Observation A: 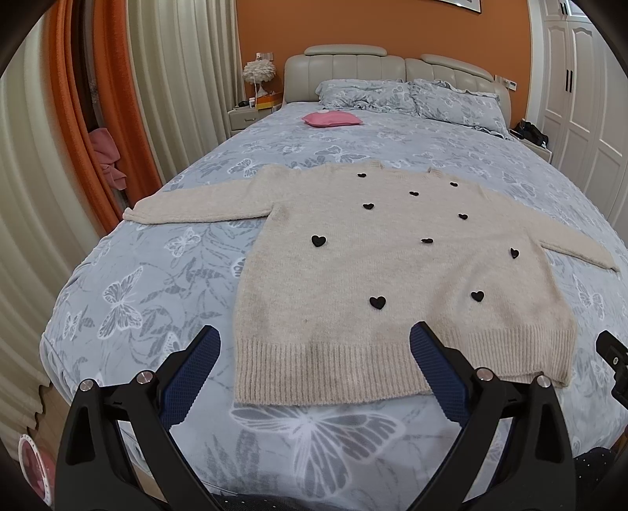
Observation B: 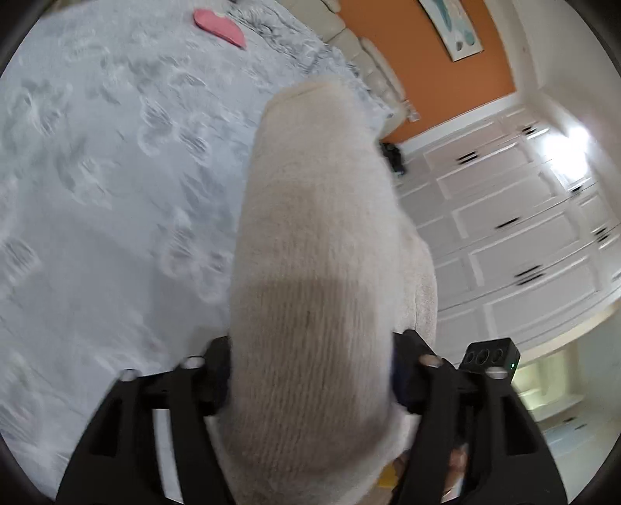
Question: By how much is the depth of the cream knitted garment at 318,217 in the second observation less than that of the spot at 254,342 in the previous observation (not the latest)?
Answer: 0.152 meters

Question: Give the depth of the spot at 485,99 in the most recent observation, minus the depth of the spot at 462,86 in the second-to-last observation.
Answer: 0.340 meters

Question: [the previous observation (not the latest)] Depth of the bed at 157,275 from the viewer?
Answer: around 0.327 meters

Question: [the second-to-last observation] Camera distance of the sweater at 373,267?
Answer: around 0.310 meters

